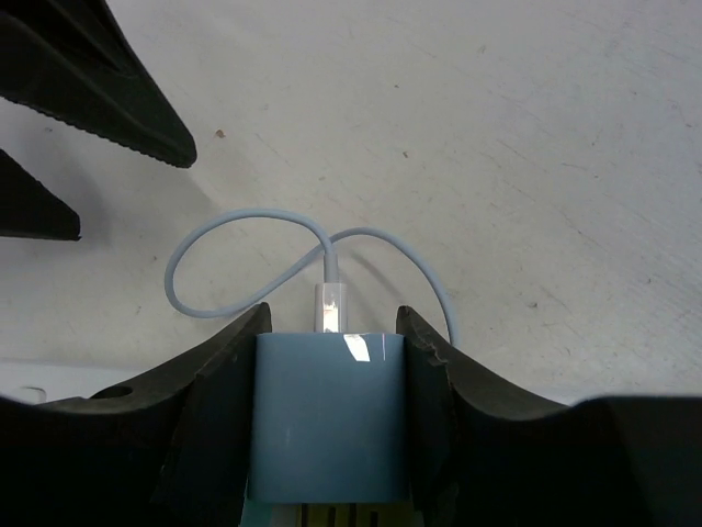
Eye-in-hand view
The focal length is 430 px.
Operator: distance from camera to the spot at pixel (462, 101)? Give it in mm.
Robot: approximately 220 mm
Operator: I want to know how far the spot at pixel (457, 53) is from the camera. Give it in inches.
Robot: approximately 9.3 in
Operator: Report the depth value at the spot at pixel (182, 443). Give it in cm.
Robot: approximately 7.1 cm
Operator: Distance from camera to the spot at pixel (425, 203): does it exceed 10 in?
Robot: no
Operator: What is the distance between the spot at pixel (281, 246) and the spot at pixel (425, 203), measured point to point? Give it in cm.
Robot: approximately 7.0 cm
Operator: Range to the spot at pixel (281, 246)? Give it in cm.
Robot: approximately 20.2 cm
